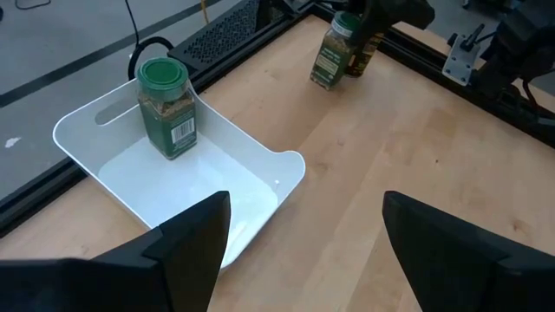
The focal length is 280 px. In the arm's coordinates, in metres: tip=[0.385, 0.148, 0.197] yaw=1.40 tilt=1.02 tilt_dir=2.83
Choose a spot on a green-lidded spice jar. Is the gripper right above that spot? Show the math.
Green-lidded spice jar: at (336, 48)
Going straight down, the gripper lands at: (245, 304)
Gap right in the picture ≈ 0.093 m
Gap up in the picture ≈ 0.309 m
Picture right, in the arm's axes = (cos(yaw), sin(yaw)) = (cos(1.40), sin(1.40)) = (0.170, 0.985)
Picture up, in the arm's axes = (-sin(yaw), cos(yaw)) = (-0.985, 0.170)
Move = gap right × picture right + gap up × picture up = 0.093 × (0.170, 0.985) + 0.309 × (-0.985, 0.170) = (-0.289, 0.144) m
New position = tip + move = (0.385, 0.148) + (-0.289, 0.144) = (0.096, 0.292) m
Length of the move = √((-0.289)² + 0.144²) = 0.323 m
Lined up (within 0.02 m)? 0.323 ≥ 0.02, so no
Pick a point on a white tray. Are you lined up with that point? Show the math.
White tray: at (157, 185)
Going straight down, the gripper lands at: (245, 304)
Gap right in the picture ≈ -0.106 m
Gap up in the picture ≈ 0.112 m
Picture right, in the arm's axes = (cos(yaw), sin(yaw)) = (cos(1.40), sin(1.40)) = (0.170, 0.985)
Picture up, in the arm's axes = (-sin(yaw), cos(yaw)) = (-0.985, 0.170)
Move = gap right × picture right + gap up × picture up = -0.106 × (0.170, 0.985) + 0.112 × (-0.985, 0.170) = (-0.128, -0.085) m
New position = tip + move = (0.385, 0.148) + (-0.128, -0.085) = (0.257, 0.063) m
Length of the move = √((-0.128)² + (-0.085)²) = 0.154 m
Lined up (within 0.02 m)? 0.154 ≥ 0.02, so no
